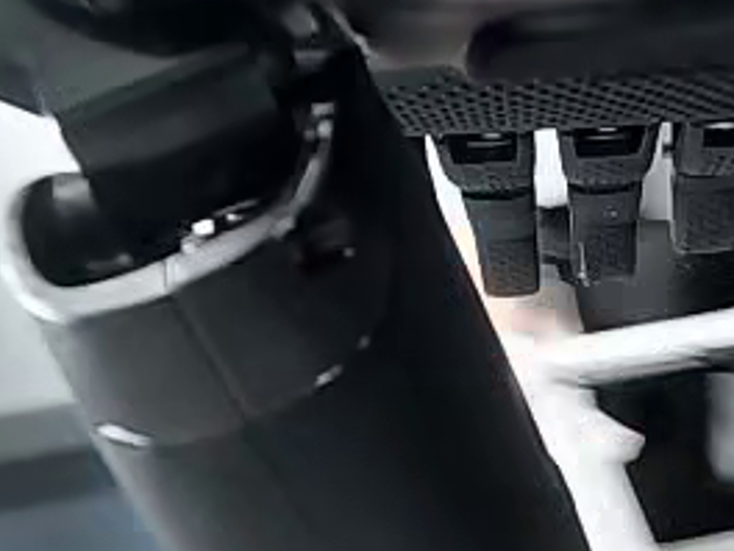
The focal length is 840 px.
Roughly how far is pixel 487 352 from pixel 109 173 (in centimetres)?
3.7

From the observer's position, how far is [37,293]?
67 millimetres

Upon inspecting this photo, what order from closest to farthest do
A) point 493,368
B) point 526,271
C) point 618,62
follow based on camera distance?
point 618,62, point 493,368, point 526,271

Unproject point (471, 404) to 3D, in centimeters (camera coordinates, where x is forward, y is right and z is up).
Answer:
(7.7, 1.0, -1.2)

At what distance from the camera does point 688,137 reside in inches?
5.50

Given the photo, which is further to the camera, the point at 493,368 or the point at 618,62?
the point at 493,368

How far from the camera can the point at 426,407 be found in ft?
0.24

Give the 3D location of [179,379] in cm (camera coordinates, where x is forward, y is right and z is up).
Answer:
(6.8, -1.4, -0.8)

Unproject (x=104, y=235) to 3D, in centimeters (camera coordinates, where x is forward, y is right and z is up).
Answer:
(7.0, -2.0, 0.3)

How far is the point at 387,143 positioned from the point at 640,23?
0.02 m

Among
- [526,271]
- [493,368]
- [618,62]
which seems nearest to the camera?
[618,62]

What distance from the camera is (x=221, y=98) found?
6.2 cm

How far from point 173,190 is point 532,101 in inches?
1.73

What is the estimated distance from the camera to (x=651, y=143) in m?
0.14

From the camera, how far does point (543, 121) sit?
100 millimetres

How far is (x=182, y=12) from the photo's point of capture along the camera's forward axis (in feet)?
0.19

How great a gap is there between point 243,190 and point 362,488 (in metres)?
0.03

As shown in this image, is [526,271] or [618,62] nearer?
[618,62]

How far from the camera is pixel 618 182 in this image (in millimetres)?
148

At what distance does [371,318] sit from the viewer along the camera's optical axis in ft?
0.23

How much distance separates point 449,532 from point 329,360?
0.02 metres

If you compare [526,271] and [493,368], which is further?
[526,271]
